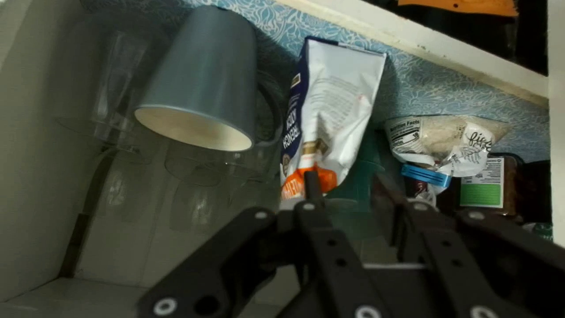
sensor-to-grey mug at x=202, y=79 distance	23.6 cm
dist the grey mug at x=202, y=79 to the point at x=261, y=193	25.9 cm
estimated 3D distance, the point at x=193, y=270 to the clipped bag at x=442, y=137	33.8 cm
